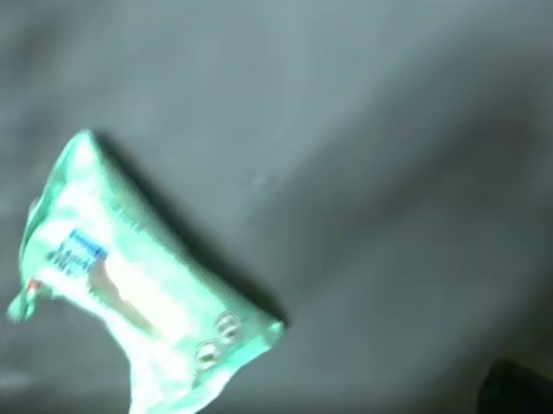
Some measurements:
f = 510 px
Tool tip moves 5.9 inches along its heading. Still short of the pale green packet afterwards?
no
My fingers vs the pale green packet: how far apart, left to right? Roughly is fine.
left: 2 inches
